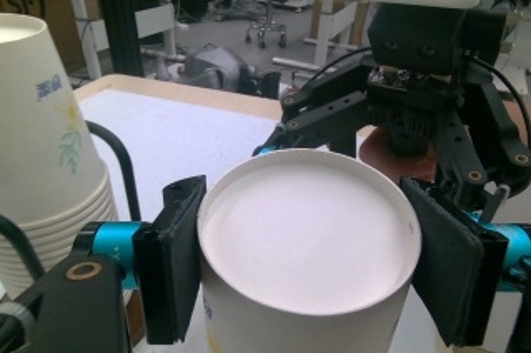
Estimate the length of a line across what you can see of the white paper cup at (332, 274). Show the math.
True size ≈ 4.6 cm
Endpoints: (202, 274), (411, 274)
Apparent size = 411 - 202 = 209 px
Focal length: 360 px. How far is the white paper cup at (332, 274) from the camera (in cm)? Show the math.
Distance from the camera = focal length × true size / apparent size = 360 × 4.6 / 209 = 7.9 cm
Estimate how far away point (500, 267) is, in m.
0.070
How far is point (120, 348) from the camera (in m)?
0.051
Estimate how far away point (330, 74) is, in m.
0.211
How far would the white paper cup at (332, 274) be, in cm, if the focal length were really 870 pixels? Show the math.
Distance from the camera = focal length × true size / apparent size = 870 × 4.6 / 209 = 19.1 cm
